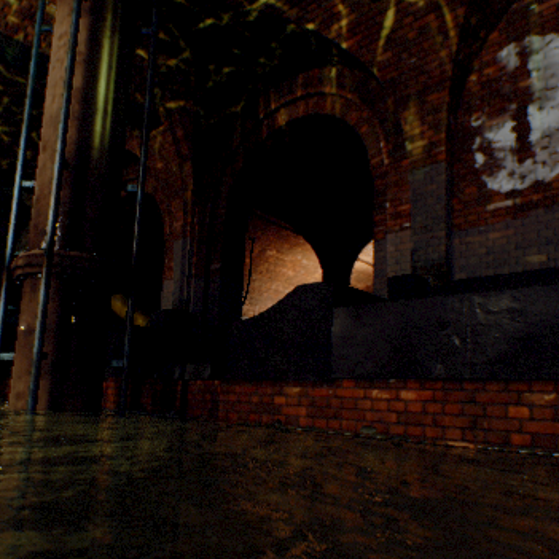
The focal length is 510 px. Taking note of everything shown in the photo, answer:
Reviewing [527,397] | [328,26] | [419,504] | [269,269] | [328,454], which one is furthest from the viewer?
[269,269]

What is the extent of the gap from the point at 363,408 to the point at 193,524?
287 centimetres

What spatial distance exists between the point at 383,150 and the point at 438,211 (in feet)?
4.60

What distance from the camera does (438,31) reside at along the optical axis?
7084mm

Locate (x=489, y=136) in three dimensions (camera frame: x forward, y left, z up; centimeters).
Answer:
(703, -256, 175)

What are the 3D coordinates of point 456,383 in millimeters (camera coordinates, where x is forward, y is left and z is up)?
(4296, -1382, -859)

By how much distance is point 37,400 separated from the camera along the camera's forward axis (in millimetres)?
4719

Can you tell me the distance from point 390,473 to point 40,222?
14.6ft

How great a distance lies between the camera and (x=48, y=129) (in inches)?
228

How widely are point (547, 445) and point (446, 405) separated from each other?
727mm

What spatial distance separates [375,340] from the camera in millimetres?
4749

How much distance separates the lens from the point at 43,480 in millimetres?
4784

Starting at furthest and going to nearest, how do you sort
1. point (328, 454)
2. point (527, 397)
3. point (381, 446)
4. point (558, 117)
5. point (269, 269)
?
1. point (269, 269)
2. point (558, 117)
3. point (328, 454)
4. point (381, 446)
5. point (527, 397)

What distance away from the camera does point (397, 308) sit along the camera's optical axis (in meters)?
4.69

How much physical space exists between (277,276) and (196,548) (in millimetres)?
14005

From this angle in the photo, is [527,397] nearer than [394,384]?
Yes

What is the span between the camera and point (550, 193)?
21.1ft

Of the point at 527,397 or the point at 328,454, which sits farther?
the point at 328,454

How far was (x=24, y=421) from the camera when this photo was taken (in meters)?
4.91

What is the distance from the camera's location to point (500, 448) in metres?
3.98

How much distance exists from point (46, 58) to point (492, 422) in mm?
8263

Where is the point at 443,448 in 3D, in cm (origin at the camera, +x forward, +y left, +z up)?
(423, -128, -138)

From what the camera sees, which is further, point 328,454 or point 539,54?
point 539,54
